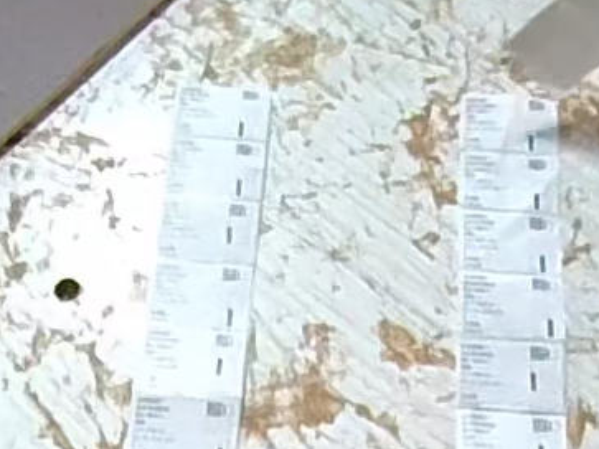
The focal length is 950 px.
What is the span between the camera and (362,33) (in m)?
0.656

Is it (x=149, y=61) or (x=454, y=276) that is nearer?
(x=454, y=276)

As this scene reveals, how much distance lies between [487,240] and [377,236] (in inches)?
2.64

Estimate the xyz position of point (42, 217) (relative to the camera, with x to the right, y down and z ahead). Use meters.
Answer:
(-0.159, -0.005, 0.586)

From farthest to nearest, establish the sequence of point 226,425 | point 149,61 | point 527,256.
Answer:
point 149,61 → point 527,256 → point 226,425

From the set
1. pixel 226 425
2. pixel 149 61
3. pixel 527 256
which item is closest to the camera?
pixel 226 425

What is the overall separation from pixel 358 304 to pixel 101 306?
153 millimetres

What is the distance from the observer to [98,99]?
62.7cm

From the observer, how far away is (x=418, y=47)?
0.652 m

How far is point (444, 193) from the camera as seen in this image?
60.2cm

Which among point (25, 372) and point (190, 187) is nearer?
point (25, 372)

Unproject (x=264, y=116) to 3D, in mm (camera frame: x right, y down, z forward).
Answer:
(-23, -69, 623)

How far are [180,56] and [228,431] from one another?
25.8 cm

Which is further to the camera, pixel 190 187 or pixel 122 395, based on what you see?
pixel 190 187

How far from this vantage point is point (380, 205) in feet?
1.959

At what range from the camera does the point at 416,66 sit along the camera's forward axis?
25.44 inches

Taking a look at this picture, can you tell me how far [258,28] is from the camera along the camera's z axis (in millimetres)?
658

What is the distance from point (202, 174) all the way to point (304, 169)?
64 mm

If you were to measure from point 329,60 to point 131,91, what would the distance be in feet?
0.435

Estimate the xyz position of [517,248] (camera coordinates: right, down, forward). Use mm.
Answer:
(132, 15, 583)

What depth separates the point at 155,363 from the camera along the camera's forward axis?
1.772 ft

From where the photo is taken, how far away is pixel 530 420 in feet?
1.757

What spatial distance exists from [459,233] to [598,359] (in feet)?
0.361
